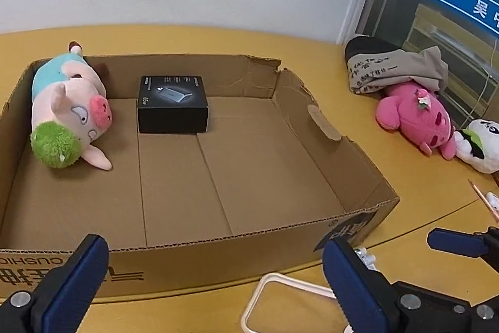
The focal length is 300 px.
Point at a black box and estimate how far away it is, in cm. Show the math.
Position in the image: (173, 104)
Endpoints: (137, 105), (208, 105)
Span in the image = 208 - 137 = 71 px
Real span: about 10.1 cm
Depth = focal length * real span / span in the image = 300 * 10.1 / 71 = 42.7 cm
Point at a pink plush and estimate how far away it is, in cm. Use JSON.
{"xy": [417, 117], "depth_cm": 52.3}
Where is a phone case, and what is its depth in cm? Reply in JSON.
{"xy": [290, 317], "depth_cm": 25.9}
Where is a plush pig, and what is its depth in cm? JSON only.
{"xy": [69, 115], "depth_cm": 30.5}
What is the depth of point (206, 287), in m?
0.27
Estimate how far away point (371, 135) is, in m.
0.55
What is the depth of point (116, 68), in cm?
45.5
